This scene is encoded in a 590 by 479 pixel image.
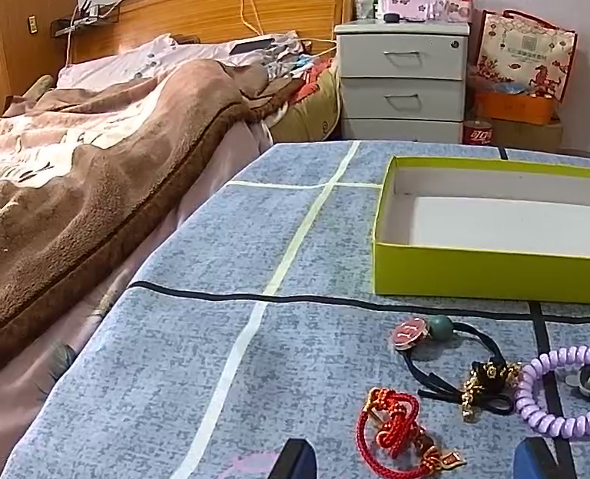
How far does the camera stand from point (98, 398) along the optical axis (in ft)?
0.73

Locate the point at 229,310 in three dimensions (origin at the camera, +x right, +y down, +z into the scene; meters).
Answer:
(-0.039, 0.040, 0.273)

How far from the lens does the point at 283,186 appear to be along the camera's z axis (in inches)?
16.70

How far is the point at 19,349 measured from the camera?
1.444 ft

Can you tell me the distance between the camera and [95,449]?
0.626ft

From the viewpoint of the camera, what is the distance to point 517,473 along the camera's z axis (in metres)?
0.10

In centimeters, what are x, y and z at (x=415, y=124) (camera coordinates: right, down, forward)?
(35.8, -36.7, 142.1)

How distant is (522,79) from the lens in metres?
1.49

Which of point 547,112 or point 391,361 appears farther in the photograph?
point 547,112

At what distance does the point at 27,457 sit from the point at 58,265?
1.203 ft

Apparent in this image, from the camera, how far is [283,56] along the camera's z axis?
1581 mm

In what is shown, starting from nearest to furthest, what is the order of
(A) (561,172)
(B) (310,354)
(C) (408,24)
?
(B) (310,354)
(A) (561,172)
(C) (408,24)

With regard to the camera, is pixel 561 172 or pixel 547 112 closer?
pixel 561 172

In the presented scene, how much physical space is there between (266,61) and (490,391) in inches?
59.55

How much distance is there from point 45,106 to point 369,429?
1876 millimetres

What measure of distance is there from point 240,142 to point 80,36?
5.864 ft

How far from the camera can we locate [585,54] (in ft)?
4.87

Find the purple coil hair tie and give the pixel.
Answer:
(572,394)
